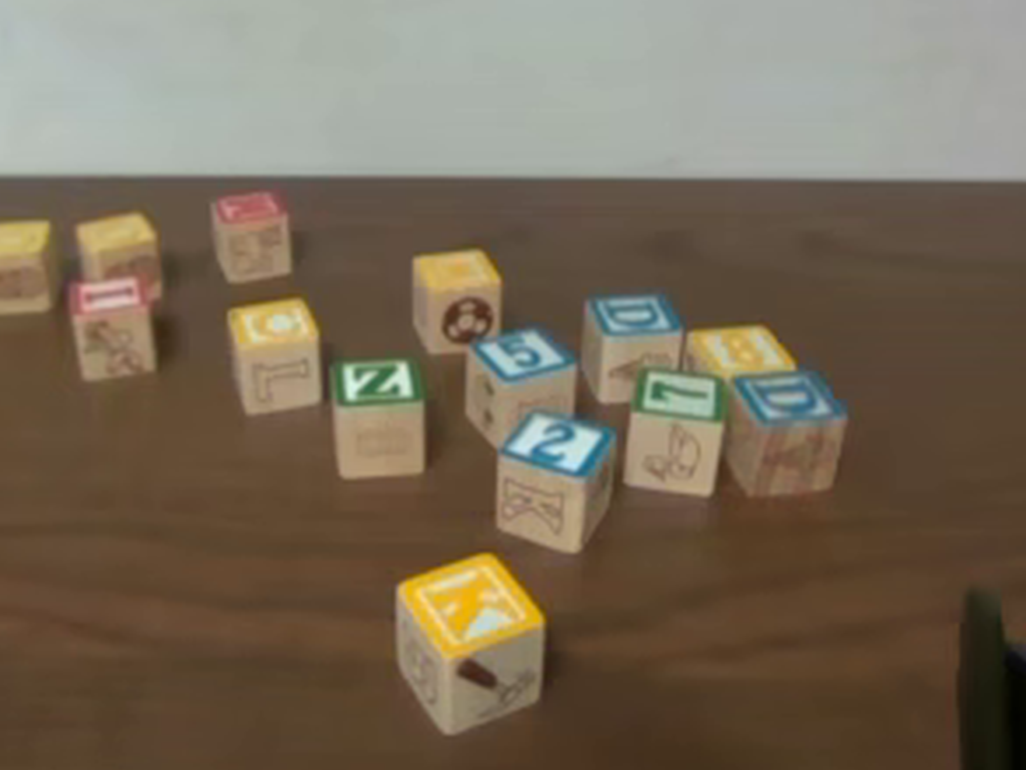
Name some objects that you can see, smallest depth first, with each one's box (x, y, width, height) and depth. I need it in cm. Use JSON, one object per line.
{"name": "wooden alphabet block", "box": [396, 553, 150, 182], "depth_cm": 28.7}
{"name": "wooden alphabet block", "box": [497, 410, 119, 143], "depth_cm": 34.6}
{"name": "wooden alphabet block", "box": [725, 371, 122, 126], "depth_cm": 36.7}
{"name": "wooden alphabet block", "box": [623, 368, 105, 129], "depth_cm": 37.2}
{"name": "wooden alphabet block", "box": [333, 360, 94, 120], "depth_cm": 38.0}
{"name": "wooden alphabet block", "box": [466, 329, 112, 119], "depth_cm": 39.3}
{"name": "wooden alphabet block", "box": [581, 294, 102, 112], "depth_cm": 41.5}
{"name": "wooden alphabet block", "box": [228, 298, 94, 118], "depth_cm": 41.6}
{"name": "wooden alphabet block", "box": [70, 276, 88, 106], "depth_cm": 44.1}
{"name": "wooden alphabet block", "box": [413, 248, 91, 109], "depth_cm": 45.0}
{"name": "wooden alphabet block", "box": [77, 214, 88, 90], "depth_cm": 48.9}
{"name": "wooden alphabet block", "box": [214, 192, 80, 92], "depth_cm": 50.5}

